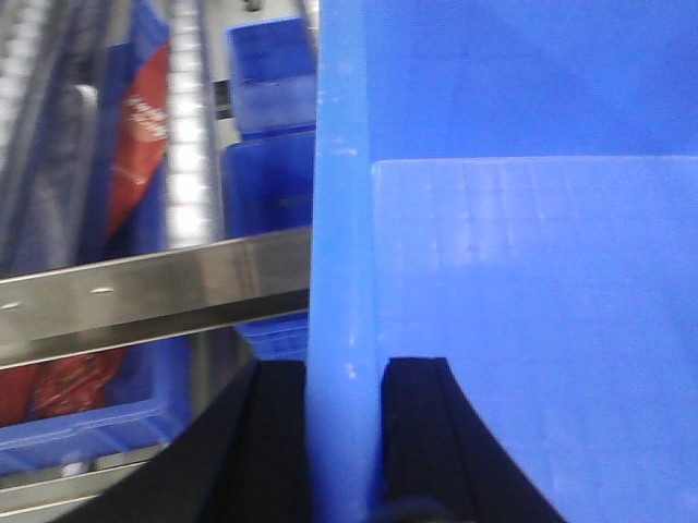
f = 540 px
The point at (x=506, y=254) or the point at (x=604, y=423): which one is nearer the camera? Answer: The point at (x=604, y=423).
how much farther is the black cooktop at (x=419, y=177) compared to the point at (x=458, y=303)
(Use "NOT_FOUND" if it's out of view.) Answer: NOT_FOUND
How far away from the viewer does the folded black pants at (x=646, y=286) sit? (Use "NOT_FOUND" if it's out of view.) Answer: NOT_FOUND
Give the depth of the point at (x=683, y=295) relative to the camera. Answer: 11.9 inches.
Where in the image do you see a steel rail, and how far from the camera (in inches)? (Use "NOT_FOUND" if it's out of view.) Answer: (x=154, y=289), 15.3 inches
